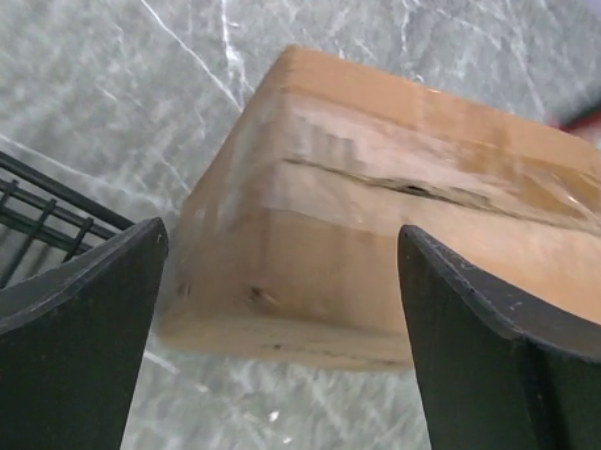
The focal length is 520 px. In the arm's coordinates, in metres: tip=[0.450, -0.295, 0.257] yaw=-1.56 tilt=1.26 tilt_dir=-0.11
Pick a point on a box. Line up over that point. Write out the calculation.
Box: at (343, 153)
Where the gripper would land: (260, 247)
Gap right in the picture ~ 0.029 m
Gap up in the picture ~ 0.037 m
Picture right, in the arm's axes = (cos(yaw), sin(yaw)) = (cos(-1.56), sin(-1.56)) = (0.011, -1.000)
Picture up, in the arm's axes = (-sin(yaw), cos(yaw)) = (1.000, 0.011)
Move = gap right * picture right + gap up * picture up = 0.029 * (0.011, -1.000) + 0.037 * (1.000, 0.011) = (0.037, -0.029) m
Goal = tip + move = (0.450, -0.295) + (0.037, -0.029) = (0.487, -0.324) m
Distance to move = sqrt(0.037**2 + (-0.029)**2) = 0.047 m
Lined up before the move (within 0.02 m)? 0.047 >= 0.02, so no
